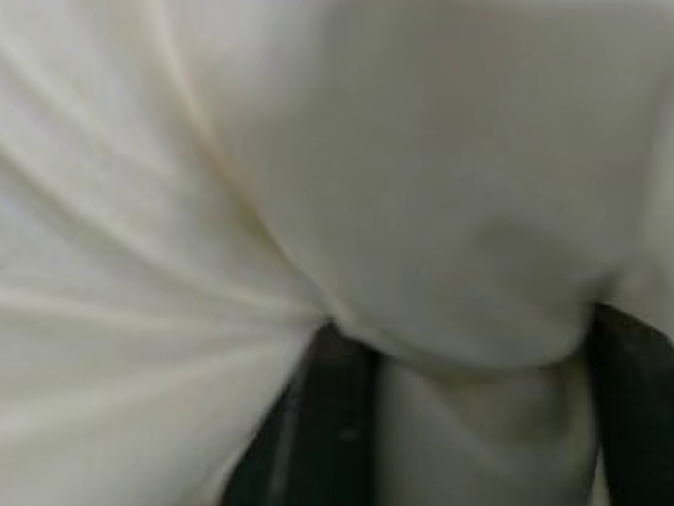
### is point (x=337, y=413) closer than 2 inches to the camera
Nope

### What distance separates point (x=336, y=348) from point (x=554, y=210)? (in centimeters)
3.1 centimeters

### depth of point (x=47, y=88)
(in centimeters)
8.2 centimeters

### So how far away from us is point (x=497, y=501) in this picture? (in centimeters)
8.8 centimeters

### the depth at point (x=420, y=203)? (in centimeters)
8.3 centimeters

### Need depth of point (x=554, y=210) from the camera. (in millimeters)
85 millimeters

